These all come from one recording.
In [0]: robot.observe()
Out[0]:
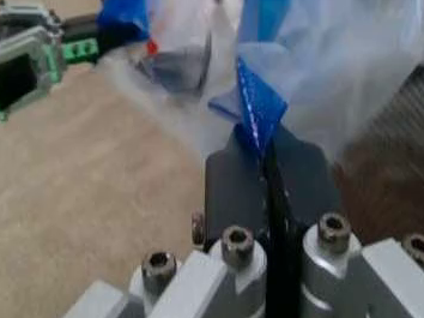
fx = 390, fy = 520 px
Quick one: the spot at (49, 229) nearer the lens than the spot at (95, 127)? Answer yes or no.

Yes.

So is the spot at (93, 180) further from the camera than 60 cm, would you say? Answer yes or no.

Yes.

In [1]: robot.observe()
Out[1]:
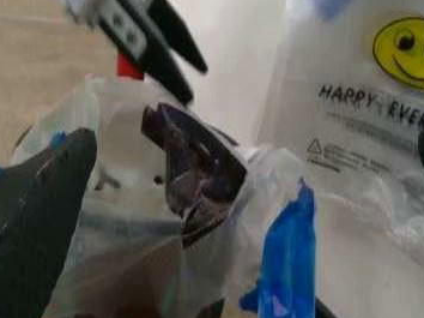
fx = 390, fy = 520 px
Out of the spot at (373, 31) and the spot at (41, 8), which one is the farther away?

spot at (41, 8)

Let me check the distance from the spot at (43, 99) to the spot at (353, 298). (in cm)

104.7

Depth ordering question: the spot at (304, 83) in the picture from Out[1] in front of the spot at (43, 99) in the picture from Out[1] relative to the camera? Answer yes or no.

Yes.

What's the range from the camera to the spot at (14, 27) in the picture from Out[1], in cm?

193.7

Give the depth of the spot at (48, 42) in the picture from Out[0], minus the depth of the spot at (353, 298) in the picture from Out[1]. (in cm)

-26.4

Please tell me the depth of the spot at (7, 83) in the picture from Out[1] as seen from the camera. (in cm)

130.4

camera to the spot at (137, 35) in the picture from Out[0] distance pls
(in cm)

32.0

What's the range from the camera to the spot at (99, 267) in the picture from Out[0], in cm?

69.2

